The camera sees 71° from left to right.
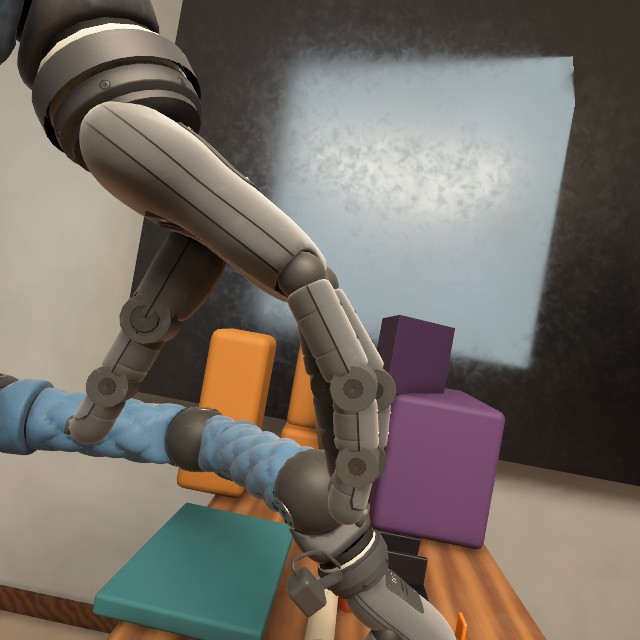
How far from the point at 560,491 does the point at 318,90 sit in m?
1.582

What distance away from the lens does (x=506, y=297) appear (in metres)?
1.417

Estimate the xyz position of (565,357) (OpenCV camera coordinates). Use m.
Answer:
(0.771, 0.118, 1.405)

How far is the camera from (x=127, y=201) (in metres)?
0.173

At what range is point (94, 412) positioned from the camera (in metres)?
0.198

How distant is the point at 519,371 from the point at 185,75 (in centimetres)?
142.4

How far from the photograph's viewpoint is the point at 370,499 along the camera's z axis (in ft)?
3.096

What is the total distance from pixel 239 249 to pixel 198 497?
1.646m

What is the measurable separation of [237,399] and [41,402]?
1.253 ft

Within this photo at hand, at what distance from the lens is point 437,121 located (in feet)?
4.710

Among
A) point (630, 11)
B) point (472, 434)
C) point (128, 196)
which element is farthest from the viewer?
point (630, 11)

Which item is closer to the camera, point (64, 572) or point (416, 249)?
point (416, 249)

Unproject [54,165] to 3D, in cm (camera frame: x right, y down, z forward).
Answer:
(-98.1, -57.1, 165.2)

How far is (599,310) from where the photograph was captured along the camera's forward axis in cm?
140.2

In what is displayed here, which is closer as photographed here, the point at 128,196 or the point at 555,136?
the point at 128,196

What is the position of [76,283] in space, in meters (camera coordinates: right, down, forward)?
(-0.894, -0.134, 1.642)

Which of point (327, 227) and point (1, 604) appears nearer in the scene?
point (327, 227)

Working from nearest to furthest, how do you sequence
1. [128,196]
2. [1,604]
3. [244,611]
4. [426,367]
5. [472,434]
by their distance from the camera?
[128,196] < [244,611] < [472,434] < [426,367] < [1,604]

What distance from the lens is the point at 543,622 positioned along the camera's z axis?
1542mm

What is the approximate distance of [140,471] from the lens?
162.0 cm

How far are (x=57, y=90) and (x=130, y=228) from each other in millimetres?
1611

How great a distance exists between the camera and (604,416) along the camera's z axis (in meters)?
1.397

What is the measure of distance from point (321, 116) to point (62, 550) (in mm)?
1782
